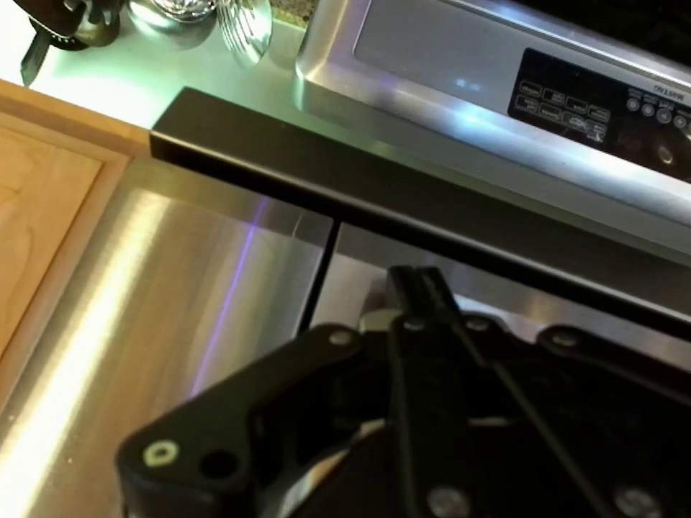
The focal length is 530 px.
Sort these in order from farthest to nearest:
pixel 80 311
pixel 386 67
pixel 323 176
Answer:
pixel 386 67
pixel 323 176
pixel 80 311

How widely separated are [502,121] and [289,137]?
39.4 centimetres

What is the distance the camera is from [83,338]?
6.50 inches

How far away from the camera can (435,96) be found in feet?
1.77

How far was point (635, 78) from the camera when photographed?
0.58m

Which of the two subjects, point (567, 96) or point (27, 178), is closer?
point (27, 178)

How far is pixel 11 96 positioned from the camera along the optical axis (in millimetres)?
274

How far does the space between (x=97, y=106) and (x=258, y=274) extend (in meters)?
0.57

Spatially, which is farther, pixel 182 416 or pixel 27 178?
pixel 27 178

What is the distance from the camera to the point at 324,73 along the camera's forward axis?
0.53 metres

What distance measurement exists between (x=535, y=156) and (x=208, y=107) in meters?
0.43

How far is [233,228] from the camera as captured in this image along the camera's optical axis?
18.5cm

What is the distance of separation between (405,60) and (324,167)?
0.39 meters

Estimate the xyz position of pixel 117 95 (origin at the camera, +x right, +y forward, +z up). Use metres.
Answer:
(-0.285, 0.647, 0.205)

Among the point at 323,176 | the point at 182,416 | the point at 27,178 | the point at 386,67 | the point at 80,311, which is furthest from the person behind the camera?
the point at 386,67

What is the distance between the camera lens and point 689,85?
23.11 inches

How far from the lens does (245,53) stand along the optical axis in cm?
55.9

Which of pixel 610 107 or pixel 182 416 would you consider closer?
pixel 182 416

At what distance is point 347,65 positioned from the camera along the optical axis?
1.753 ft

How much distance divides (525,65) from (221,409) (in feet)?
1.84

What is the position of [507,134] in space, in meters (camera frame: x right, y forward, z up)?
(0.163, 0.545, 0.126)

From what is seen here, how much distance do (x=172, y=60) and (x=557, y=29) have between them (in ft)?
1.50

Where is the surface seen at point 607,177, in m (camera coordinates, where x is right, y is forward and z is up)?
(0.268, 0.555, 0.084)
